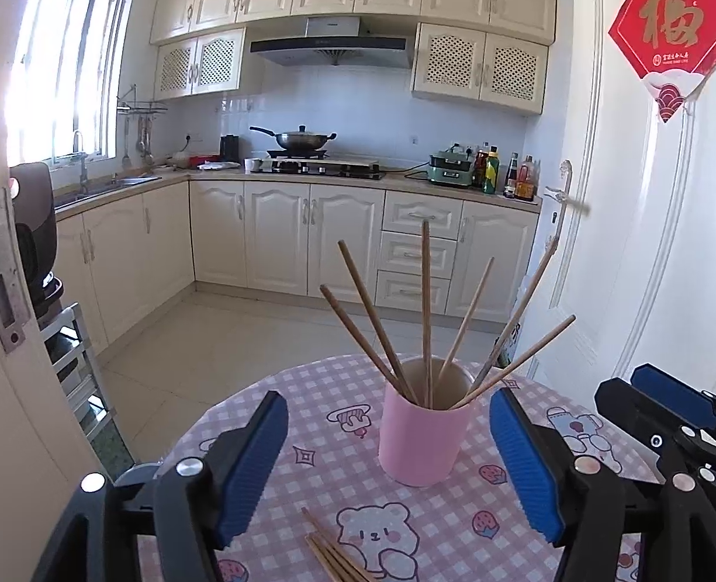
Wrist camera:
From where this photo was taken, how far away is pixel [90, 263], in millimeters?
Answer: The depth is 1285 millimeters.
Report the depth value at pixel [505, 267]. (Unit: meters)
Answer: Maybe 1.819 meters.
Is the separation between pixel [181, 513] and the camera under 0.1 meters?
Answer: Yes.
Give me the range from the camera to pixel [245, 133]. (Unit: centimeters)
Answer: Close to 231.0 centimeters.
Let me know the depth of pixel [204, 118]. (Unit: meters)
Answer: Looks like 2.325 meters.
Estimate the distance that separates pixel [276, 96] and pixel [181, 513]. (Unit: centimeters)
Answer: Estimated: 259.3 centimeters.
